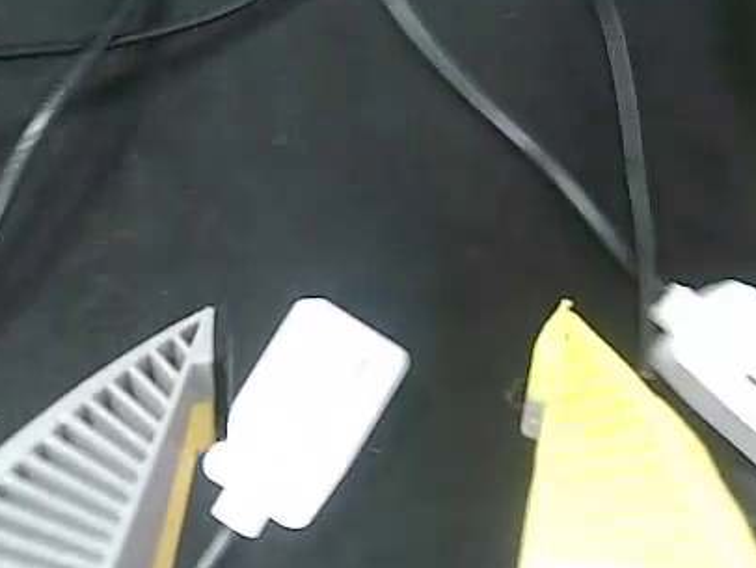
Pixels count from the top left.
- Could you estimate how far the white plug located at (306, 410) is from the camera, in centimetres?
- Its depth is about 20.2 centimetres.
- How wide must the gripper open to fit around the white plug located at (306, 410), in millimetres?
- Something like 32 millimetres.
